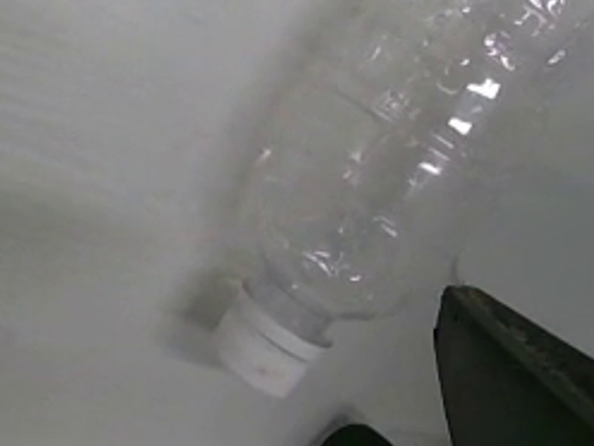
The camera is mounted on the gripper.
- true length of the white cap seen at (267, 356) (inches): 1.1
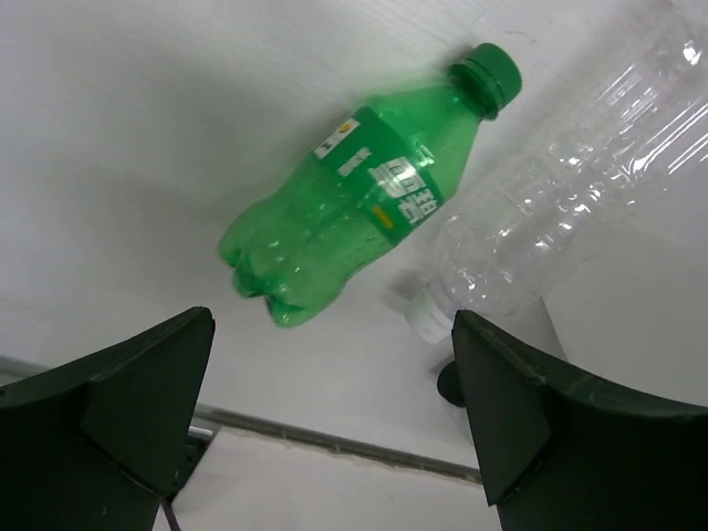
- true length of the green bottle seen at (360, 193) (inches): 6.3
